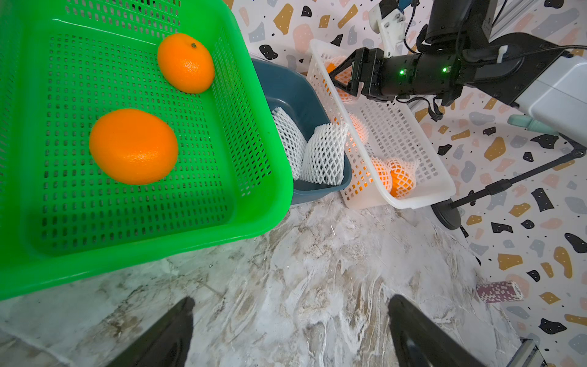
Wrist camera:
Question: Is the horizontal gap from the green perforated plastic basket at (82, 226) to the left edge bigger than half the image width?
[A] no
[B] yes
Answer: A

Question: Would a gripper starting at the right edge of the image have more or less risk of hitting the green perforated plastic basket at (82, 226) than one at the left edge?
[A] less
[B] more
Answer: A

